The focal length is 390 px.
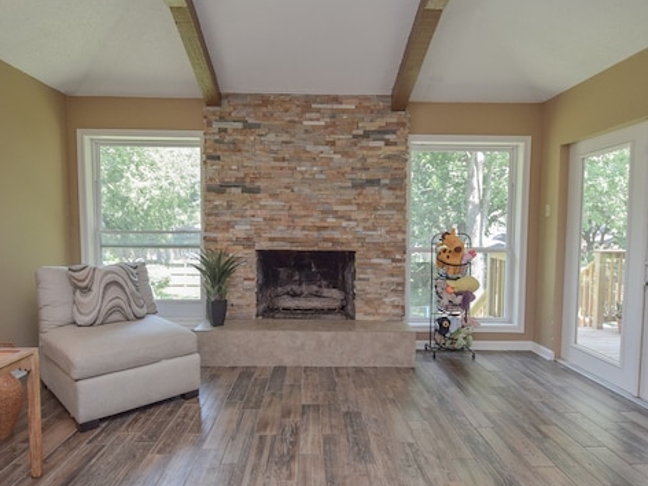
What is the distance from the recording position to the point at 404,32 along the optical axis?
3227mm

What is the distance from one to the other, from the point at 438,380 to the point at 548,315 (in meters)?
1.51

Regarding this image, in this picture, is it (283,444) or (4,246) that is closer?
(283,444)

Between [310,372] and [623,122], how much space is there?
3.21 m

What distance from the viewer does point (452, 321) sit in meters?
3.98

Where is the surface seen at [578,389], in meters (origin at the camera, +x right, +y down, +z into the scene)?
(2.07, 1.19, 3.22)

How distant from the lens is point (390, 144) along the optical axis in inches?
157

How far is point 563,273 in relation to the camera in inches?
152

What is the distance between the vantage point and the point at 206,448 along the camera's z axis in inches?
87.5

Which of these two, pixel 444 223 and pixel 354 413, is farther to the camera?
pixel 444 223

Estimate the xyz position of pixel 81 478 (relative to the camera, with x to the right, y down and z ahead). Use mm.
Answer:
(-1248, 1211, 1948)

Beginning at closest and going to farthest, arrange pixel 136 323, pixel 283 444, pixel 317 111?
1. pixel 283 444
2. pixel 136 323
3. pixel 317 111

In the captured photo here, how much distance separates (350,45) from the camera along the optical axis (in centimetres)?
336

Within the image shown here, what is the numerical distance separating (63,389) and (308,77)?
3231mm

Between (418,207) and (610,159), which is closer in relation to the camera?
(610,159)

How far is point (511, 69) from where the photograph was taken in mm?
3664

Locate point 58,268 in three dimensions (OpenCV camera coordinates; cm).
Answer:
(-207, 20, 295)

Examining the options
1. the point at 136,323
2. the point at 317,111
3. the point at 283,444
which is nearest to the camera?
the point at 283,444

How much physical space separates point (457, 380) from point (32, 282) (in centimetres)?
380

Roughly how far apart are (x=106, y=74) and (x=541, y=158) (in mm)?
4383

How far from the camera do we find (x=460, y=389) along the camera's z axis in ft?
10.3

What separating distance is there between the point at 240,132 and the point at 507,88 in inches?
105

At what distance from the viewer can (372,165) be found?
13.1ft
